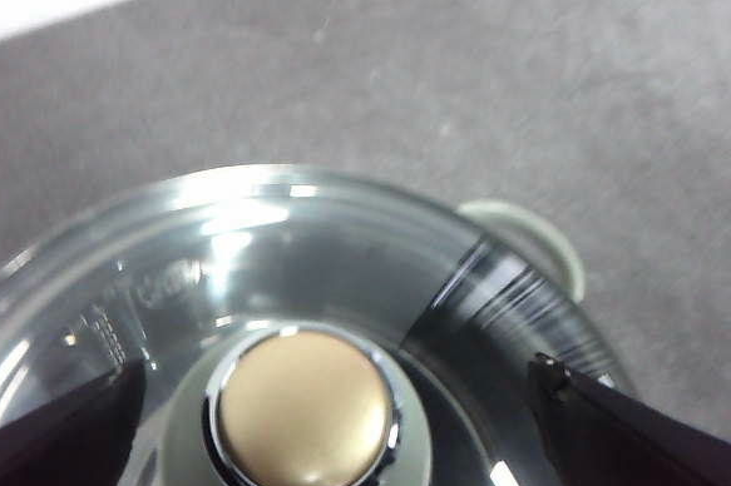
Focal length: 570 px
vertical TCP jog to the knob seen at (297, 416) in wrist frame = Down by 5 millimetres
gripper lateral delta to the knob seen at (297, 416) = Left by 9 millimetres
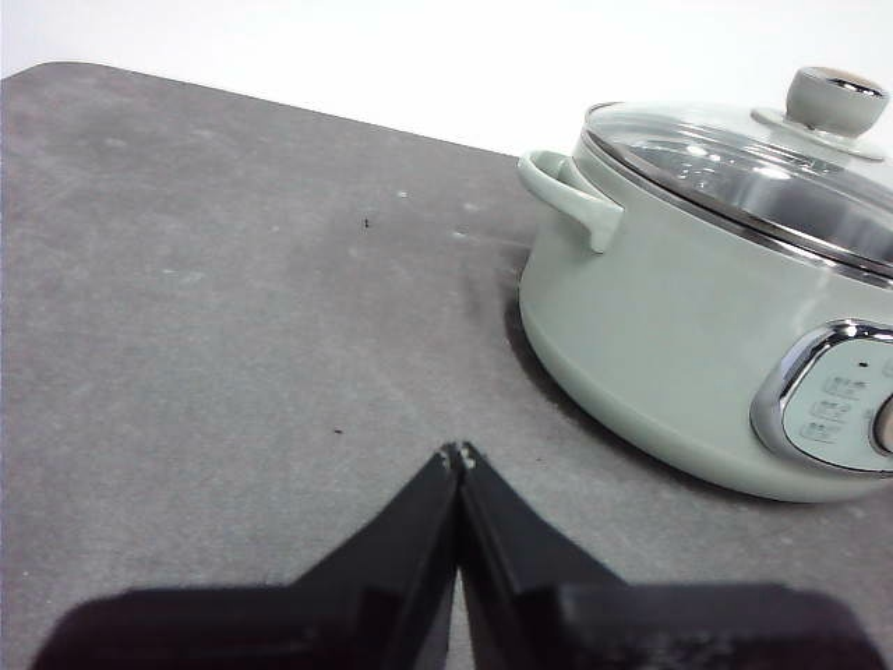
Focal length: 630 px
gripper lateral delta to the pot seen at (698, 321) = Right by 109 millimetres
